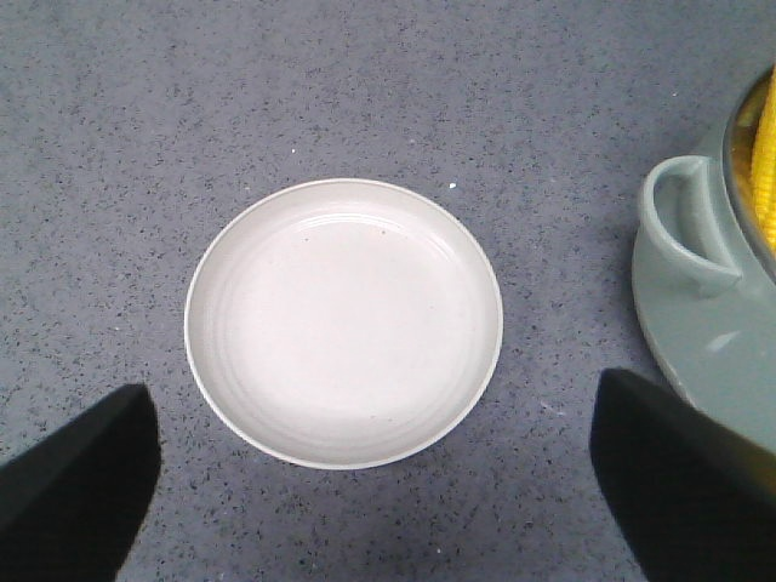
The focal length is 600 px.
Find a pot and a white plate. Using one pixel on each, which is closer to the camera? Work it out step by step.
Pot: at (705, 263), depth ~ 28.2 cm
White plate: at (346, 318), depth ~ 38.8 cm
Depths: 28.2 < 38.8
Closer: pot
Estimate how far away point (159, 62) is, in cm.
51.3
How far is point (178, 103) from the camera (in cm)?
49.0
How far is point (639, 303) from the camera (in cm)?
36.6
